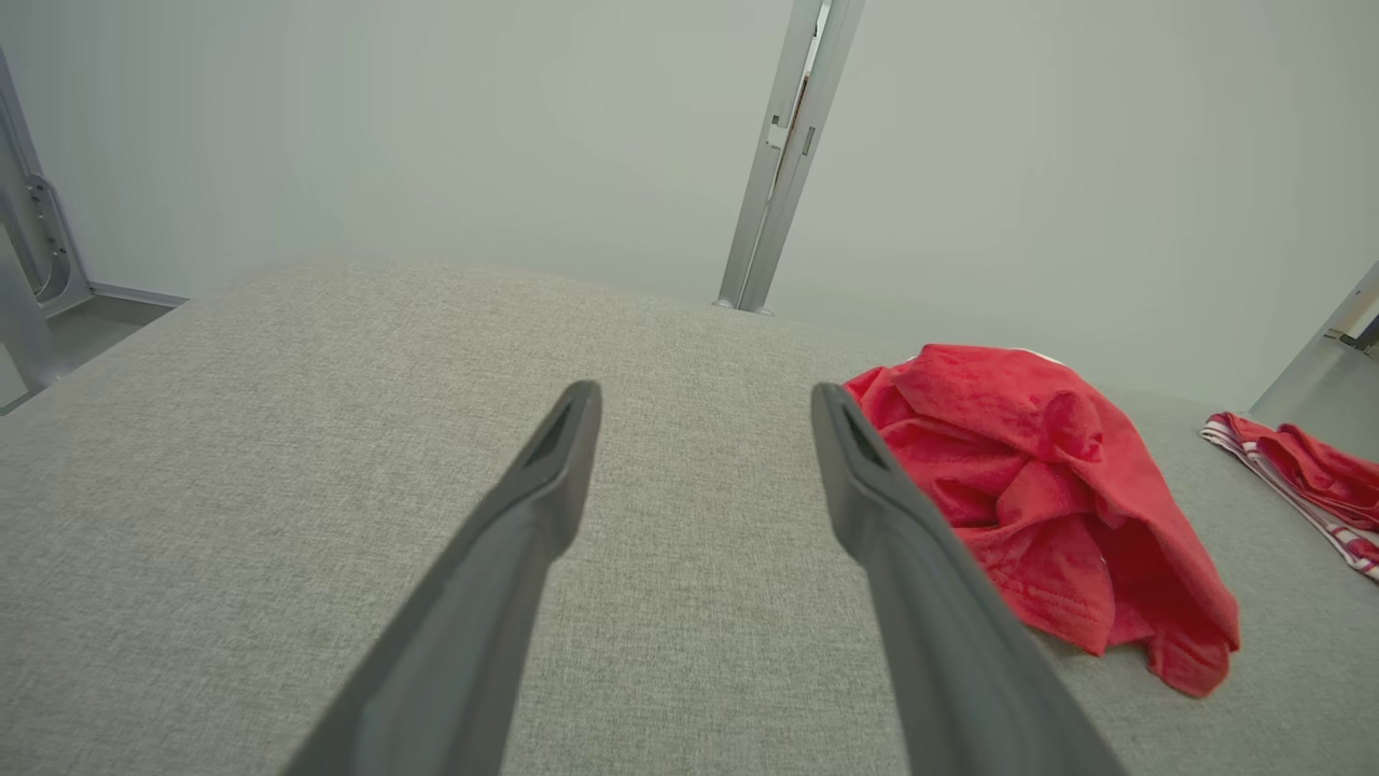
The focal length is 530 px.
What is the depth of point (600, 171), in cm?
69.2
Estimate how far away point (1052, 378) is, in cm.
24.8
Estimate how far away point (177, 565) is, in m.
0.188
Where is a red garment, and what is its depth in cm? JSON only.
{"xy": [1013, 443], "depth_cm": 24.6}
